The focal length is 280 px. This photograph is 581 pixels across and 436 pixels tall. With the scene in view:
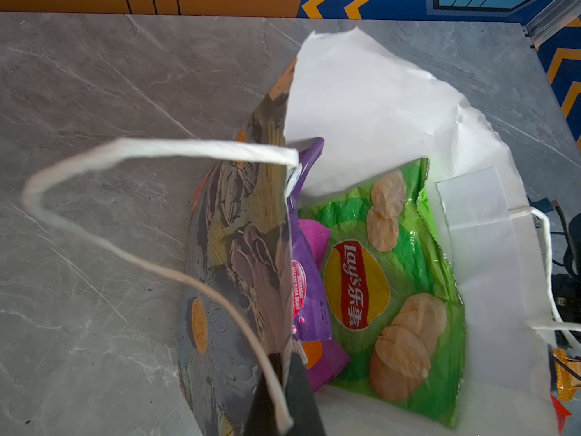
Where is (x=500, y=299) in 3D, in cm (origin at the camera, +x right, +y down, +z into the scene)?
(13.1, 4.7, 17.7)

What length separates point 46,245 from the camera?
316mm

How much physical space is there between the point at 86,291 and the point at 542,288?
412 millimetres

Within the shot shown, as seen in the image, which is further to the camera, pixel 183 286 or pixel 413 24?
pixel 413 24

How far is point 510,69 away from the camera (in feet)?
1.89

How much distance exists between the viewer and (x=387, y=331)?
0.748 feet

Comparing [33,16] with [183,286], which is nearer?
[183,286]

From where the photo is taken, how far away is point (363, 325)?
0.25m

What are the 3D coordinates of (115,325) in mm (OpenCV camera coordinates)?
(-200, 114, 315)

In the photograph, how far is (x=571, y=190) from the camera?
536mm

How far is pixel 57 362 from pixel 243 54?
449 mm

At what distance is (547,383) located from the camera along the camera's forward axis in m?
0.15

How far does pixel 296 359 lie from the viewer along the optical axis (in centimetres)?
8.7

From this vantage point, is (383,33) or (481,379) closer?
(481,379)

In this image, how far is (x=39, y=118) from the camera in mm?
343

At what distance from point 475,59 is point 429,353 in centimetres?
59.7

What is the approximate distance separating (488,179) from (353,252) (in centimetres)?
12.4

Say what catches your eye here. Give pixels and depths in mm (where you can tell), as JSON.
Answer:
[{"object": "purple packet", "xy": [309, 307], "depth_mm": 169}, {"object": "white cord handle", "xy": [155, 150]}, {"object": "green chip packet", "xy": [389, 293], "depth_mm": 244}]
